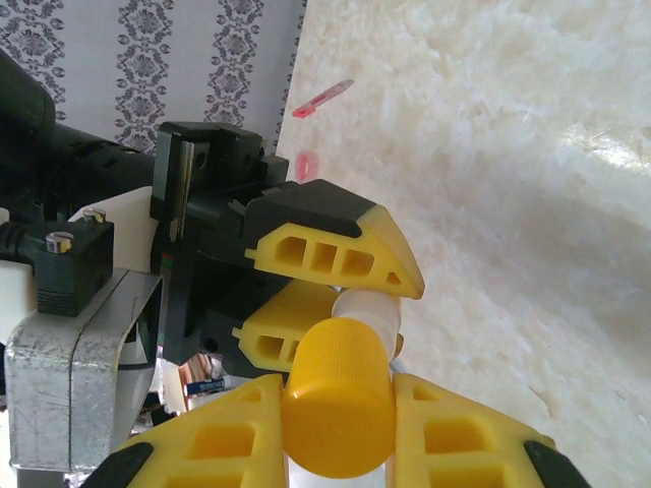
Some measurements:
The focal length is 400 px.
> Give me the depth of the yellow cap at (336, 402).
It's roughly 7.7 centimetres from the lens.
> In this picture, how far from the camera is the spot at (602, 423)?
Approximately 26.6 centimetres.
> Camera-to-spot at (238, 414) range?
It's 7.3 centimetres away.
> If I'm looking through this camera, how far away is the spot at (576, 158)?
The spot at (576, 158) sits about 27.7 centimetres away.
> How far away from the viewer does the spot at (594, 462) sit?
Estimated at 27.1 centimetres.
